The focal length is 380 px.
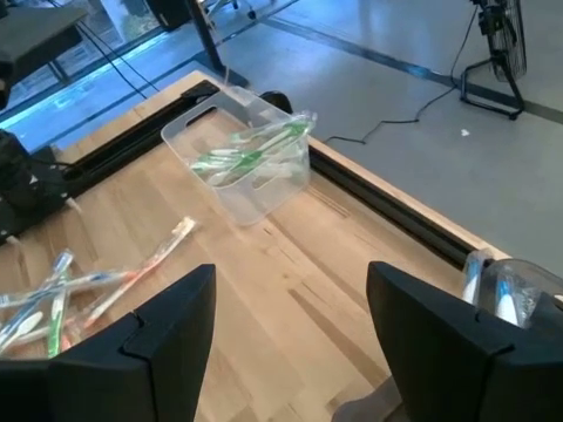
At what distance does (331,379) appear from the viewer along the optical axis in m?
0.341

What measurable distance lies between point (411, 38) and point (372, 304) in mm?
2634

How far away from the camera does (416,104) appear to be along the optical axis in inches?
75.87

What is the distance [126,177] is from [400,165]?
4.335 ft

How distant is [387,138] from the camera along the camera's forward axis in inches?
71.64

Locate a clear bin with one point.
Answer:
[244, 158]

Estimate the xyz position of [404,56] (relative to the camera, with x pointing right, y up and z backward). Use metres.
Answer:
(0.716, 0.904, -2.248)

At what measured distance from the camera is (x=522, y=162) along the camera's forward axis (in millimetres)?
1535

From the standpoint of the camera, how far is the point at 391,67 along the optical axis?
2210mm

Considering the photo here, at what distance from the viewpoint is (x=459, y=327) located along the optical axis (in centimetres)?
6.8

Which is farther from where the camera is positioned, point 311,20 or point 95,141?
point 311,20

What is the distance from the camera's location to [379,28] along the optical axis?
2.561 metres

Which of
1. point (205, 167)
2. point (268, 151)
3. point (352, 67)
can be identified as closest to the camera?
point (268, 151)

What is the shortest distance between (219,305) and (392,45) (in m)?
2.383

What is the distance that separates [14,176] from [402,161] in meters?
1.490

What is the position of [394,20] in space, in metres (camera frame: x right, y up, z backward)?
(0.764, 1.291, -2.589)

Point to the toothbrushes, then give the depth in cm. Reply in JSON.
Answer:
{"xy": [55, 301], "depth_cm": 45.3}

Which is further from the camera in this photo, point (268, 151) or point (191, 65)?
point (191, 65)

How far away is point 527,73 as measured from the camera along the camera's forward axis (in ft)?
6.159
